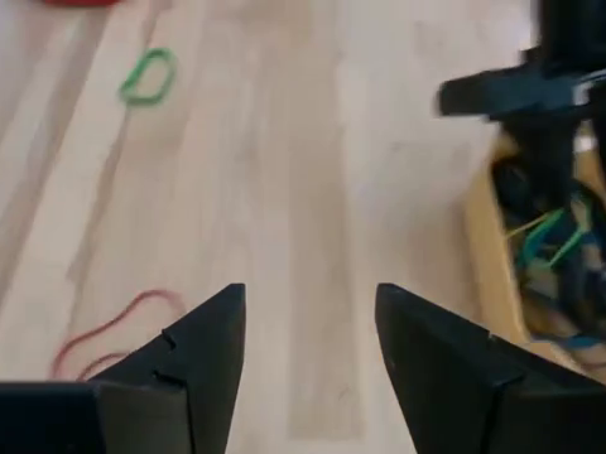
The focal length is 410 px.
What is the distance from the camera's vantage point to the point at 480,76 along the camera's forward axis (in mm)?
225

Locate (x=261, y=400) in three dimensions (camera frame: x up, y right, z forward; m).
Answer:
(-0.107, -0.025, 0.249)

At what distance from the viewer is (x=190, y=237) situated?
29.4cm

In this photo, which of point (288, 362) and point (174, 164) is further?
point (174, 164)

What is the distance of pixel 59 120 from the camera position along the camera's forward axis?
12.73 inches

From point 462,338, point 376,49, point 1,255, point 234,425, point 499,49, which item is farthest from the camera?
point 499,49

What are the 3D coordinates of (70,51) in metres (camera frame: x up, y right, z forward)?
(0.165, -0.217, 0.365)

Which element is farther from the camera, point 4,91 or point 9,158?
point 4,91

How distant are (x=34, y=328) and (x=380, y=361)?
22.4cm

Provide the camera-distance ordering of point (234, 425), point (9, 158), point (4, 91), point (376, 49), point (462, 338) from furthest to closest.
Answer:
point (376, 49) → point (4, 91) → point (9, 158) → point (234, 425) → point (462, 338)

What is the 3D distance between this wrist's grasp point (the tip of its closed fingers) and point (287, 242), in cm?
19.9

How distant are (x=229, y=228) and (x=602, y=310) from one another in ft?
0.849

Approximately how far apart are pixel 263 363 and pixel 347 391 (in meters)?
0.056

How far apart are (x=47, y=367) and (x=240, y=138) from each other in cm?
22.3

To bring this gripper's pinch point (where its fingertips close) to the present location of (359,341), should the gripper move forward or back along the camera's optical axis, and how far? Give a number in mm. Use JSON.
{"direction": "forward", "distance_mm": 171}

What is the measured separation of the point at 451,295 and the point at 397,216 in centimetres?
7.4

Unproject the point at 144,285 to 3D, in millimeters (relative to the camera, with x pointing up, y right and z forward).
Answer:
(-40, -108, 270)

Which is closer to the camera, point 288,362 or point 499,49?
point 288,362

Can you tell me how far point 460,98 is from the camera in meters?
0.239

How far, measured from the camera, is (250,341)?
0.871 feet

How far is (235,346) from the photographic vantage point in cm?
8.9

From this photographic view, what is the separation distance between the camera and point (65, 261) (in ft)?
0.876

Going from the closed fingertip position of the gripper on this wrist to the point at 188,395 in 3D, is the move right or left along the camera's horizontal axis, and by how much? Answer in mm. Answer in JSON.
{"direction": "left", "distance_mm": 18}

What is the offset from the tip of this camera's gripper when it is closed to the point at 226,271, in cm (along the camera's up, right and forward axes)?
(-1.2, -5.6, 17.7)

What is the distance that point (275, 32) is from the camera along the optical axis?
1.414ft

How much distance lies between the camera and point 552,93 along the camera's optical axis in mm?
231

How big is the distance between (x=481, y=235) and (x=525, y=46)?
0.319m
